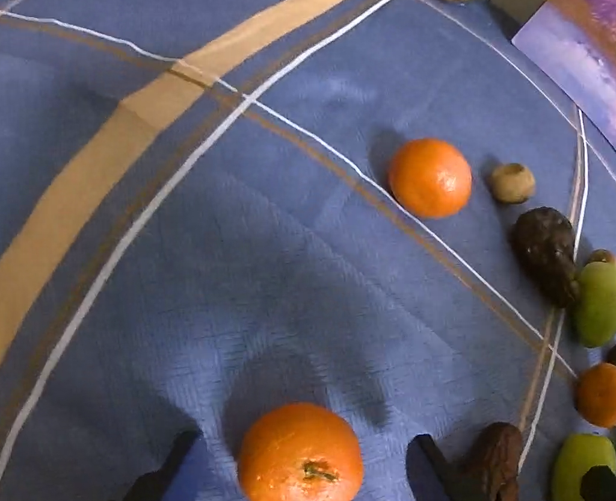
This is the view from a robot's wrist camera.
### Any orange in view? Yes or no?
Yes.

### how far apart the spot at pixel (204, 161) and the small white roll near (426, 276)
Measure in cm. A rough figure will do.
No small white roll in view.

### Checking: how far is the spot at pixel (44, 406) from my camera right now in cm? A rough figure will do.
Around 9 centimeters.

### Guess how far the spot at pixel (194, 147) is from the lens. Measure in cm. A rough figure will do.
Around 14 centimeters.

